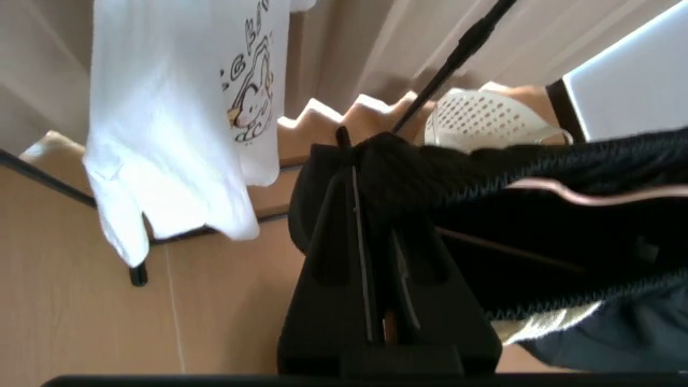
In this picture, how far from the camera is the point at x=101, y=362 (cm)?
It's roughly 107 centimetres from the lens.
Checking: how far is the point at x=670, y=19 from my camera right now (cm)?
Depth: 111 centimetres.
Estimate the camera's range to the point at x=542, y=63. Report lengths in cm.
The camera is 133 centimetres from the point at x=542, y=63.
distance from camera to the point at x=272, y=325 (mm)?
Estimated at 1167 millimetres.
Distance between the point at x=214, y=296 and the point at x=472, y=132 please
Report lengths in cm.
Estimated: 112 centimetres.
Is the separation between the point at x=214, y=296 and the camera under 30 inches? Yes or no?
No.
